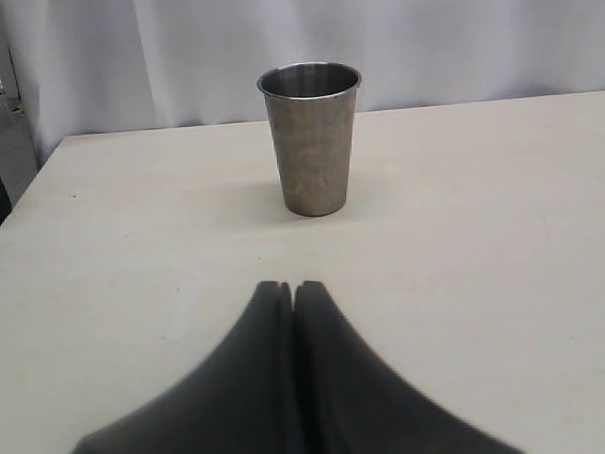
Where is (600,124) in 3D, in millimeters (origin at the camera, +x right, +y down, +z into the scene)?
(345, -119, 613)

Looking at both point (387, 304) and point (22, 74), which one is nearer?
point (387, 304)

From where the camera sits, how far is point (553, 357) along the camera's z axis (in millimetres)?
339

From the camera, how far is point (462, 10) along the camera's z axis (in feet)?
2.079

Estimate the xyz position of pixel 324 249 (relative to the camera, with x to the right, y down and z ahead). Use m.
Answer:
(0.019, 0.019, 0.448)

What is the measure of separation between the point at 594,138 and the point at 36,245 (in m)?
0.584

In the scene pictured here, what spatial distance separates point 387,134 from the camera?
0.634 meters

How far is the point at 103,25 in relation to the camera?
60.5cm

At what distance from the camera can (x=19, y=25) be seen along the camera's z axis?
0.589 meters

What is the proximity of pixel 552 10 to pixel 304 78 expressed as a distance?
14.14 inches

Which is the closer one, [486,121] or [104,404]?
[104,404]

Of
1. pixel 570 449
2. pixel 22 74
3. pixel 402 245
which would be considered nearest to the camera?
pixel 570 449

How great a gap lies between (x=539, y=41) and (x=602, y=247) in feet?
1.156

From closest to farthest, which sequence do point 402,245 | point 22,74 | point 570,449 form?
1. point 570,449
2. point 402,245
3. point 22,74

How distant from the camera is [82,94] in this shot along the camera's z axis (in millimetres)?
651

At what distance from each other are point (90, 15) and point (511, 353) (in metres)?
0.558

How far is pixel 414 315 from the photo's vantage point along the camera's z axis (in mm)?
375

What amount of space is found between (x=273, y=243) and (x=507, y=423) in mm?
231

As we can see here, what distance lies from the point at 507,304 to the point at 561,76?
451 millimetres

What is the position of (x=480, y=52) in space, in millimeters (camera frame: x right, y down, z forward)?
(227, -222, 668)

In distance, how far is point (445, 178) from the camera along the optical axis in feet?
1.753

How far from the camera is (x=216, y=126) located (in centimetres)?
68.3

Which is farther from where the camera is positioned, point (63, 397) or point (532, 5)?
point (532, 5)
